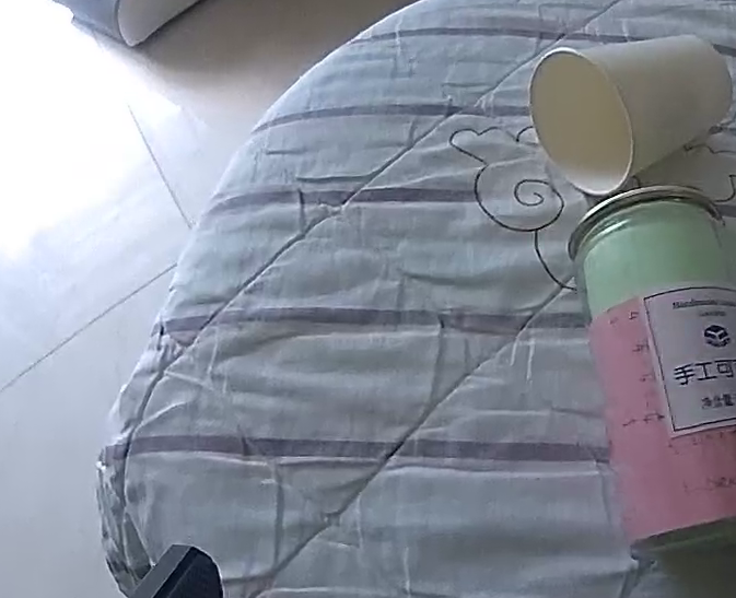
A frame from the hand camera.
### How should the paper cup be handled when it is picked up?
It should be gripped gently, as its thin wall could be crushed by excessive force.

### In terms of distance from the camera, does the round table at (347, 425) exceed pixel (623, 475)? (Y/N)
Y

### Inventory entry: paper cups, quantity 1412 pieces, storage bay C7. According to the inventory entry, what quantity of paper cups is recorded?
The recorded quantity of paper cups is 1412 pieces.

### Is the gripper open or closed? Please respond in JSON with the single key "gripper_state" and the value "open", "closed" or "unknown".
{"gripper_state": "unknown"}

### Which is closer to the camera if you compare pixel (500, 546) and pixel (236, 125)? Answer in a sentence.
It looks like pixel (500, 546) is nearer.

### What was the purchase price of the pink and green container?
The photo does not show its price.

